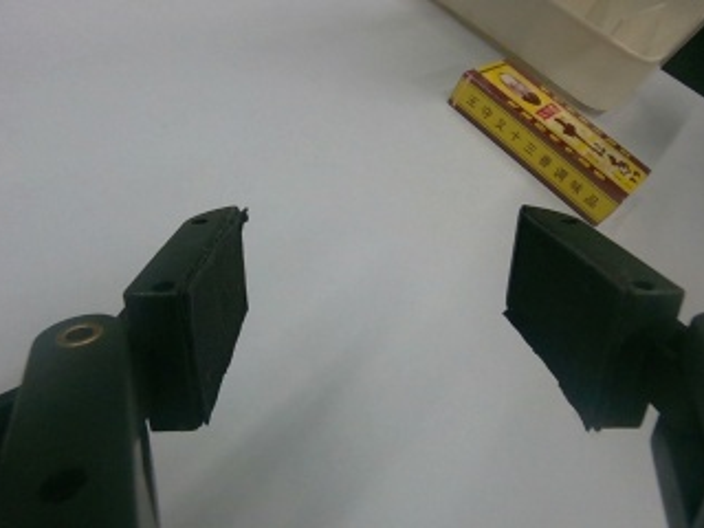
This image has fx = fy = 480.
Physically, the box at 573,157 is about 11.6cm in length.
